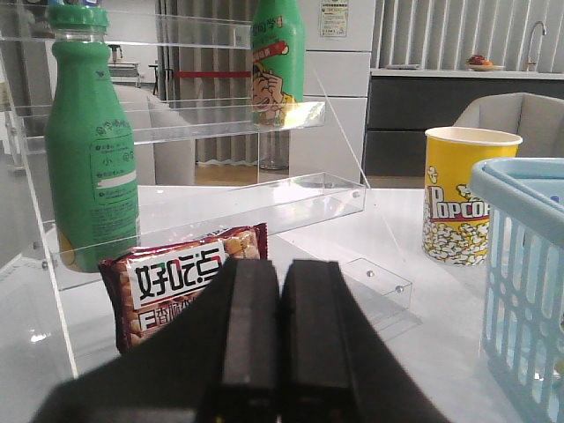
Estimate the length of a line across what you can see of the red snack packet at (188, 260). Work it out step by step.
Physical size ≈ 12.4 cm
Endpoints: (113, 307), (243, 226)
Size in pixels = sqrt((243 - 113)^2 + (307 - 226)^2) = 153 px
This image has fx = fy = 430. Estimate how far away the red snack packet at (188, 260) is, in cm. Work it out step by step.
Distance from the camera = focal length * physical size / size in pixels = 430 * 12.4 / 153 = 34.8 cm
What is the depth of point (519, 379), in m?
0.351
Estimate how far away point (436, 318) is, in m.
0.483
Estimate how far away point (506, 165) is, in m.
0.395
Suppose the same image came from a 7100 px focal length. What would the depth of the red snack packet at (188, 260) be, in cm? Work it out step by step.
Distance from the camera = focal length * physical size / size in pixels = 7100 * 12.4 / 153 = 575.4 cm
